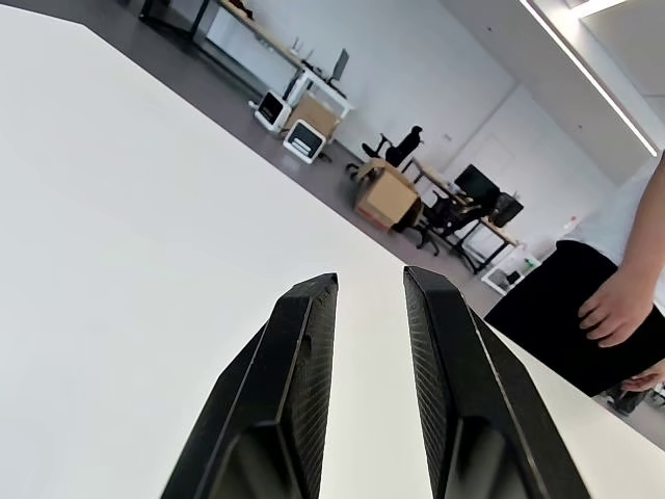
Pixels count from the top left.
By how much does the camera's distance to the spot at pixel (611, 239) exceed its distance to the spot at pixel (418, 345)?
59.7 cm
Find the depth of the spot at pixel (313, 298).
7.5 cm
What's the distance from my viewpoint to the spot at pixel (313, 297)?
7.6 cm
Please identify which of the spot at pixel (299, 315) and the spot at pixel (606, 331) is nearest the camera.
The spot at pixel (299, 315)
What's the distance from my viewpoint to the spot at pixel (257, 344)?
6.5 cm
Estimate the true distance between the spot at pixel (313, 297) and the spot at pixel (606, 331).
74.9 cm
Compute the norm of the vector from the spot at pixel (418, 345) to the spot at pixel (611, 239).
81.8 cm
